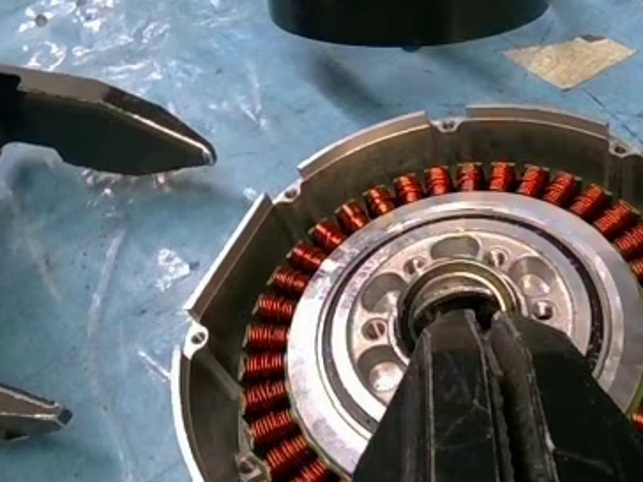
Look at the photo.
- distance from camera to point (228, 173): 20 cm
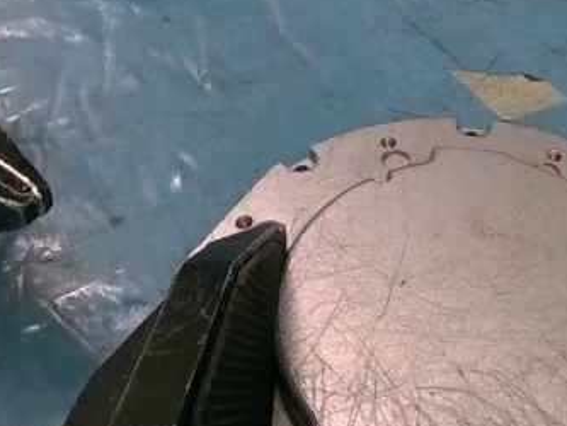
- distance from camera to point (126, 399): 7 cm
